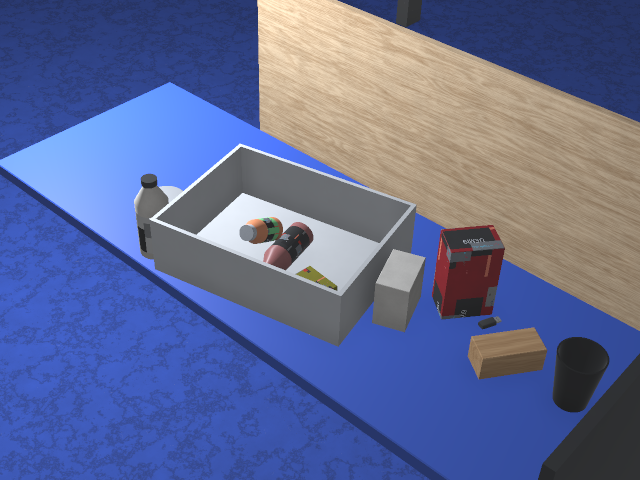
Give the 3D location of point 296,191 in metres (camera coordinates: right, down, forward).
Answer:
(-0.048, -0.099, 1.860)

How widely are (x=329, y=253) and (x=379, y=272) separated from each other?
159mm

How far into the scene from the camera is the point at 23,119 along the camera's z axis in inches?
132.62

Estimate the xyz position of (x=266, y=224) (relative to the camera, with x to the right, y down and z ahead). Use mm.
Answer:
(-99, -29, 1692)

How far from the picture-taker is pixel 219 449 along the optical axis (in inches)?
87.58

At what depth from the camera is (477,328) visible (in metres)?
1.646

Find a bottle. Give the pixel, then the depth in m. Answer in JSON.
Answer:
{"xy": [261, 230], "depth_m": 1.677}

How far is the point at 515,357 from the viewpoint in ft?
5.027

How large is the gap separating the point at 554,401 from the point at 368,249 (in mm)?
484

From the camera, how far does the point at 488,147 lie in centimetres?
212.6

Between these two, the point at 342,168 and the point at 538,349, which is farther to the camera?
the point at 342,168

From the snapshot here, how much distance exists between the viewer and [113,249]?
181.0 centimetres

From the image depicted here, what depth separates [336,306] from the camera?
5.069 ft

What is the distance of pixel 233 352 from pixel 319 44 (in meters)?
0.851

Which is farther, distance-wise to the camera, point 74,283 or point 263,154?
point 74,283

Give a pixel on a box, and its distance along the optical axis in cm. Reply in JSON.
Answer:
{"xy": [398, 290], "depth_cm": 157.8}

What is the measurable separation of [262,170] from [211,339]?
78.3 cm

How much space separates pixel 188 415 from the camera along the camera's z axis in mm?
2304

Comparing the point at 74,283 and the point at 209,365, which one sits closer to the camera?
the point at 209,365
